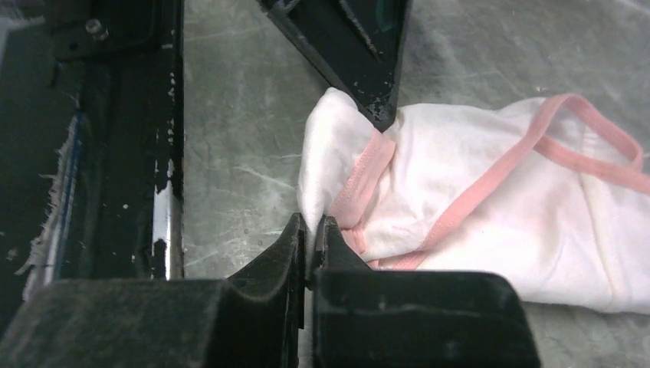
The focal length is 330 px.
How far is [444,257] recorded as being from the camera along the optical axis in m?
0.15

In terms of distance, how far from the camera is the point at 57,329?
0.102 ft

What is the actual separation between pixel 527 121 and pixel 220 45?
19.1 centimetres

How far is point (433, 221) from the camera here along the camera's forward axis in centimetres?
14.7

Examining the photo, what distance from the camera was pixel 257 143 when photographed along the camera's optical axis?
190 mm

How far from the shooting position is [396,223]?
15.0cm

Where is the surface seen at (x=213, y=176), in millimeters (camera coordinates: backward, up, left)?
(-185, 3, 66)

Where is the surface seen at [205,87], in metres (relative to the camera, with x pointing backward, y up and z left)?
(-0.210, 0.060, 0.079)

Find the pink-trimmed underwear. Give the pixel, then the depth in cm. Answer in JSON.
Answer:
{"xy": [475, 208], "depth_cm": 15.4}

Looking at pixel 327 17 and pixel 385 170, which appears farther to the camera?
pixel 385 170

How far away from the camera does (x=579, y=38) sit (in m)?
0.19

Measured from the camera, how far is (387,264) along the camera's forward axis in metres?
0.15

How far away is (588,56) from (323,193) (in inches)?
6.91

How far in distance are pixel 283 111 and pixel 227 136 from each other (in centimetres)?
3.6

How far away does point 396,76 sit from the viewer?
0.525ft

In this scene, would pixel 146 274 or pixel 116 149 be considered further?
pixel 116 149

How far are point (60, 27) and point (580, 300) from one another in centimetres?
34.6
